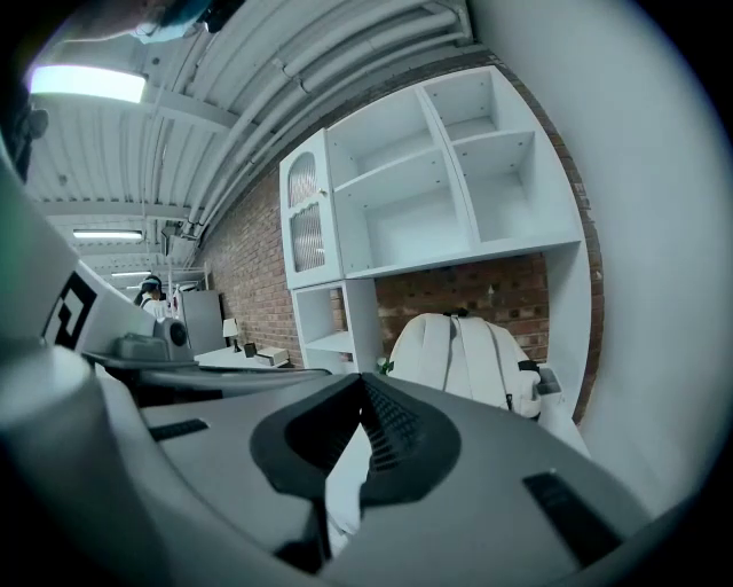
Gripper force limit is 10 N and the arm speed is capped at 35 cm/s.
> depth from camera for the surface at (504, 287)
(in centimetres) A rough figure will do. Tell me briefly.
Roughly 57 cm.
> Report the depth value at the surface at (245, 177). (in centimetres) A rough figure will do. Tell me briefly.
I'd say 146 cm.
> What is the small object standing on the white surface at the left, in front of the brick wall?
A table lamp
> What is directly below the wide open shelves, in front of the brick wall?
A white backpack
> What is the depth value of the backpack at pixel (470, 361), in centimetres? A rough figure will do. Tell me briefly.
33 cm or so.
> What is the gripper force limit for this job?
The gripper force limit is 10 N.
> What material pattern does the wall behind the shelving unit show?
Brick
